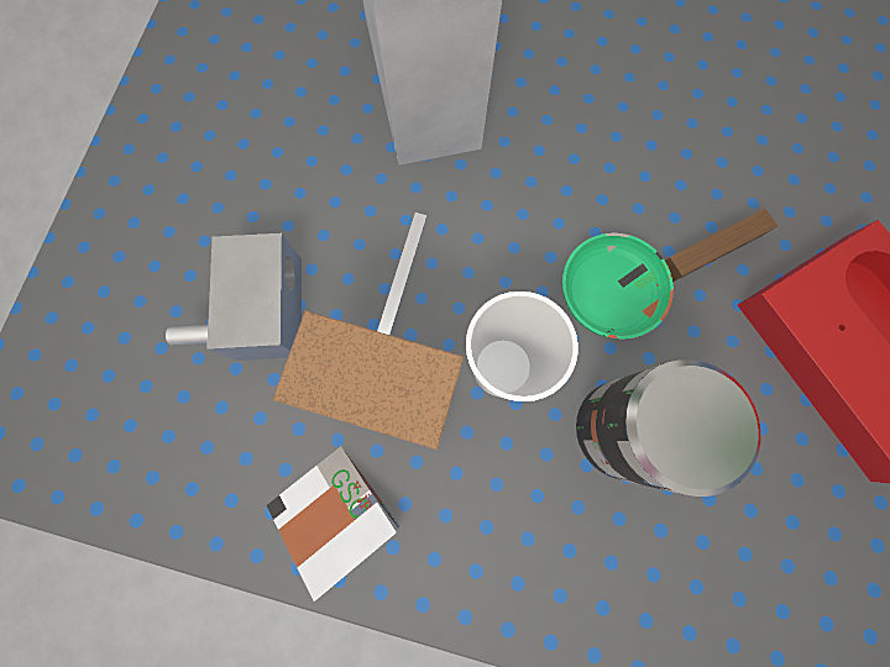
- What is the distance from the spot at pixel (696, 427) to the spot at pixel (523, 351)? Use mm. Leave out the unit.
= 143
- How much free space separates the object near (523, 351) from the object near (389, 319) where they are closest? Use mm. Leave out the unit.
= 68
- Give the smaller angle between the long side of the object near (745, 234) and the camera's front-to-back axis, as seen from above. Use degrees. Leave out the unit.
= 61
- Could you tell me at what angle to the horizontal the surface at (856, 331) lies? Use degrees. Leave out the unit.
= 0
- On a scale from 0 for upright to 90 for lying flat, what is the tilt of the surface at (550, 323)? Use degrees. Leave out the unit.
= 6
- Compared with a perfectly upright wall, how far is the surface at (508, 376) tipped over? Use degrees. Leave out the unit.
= 90
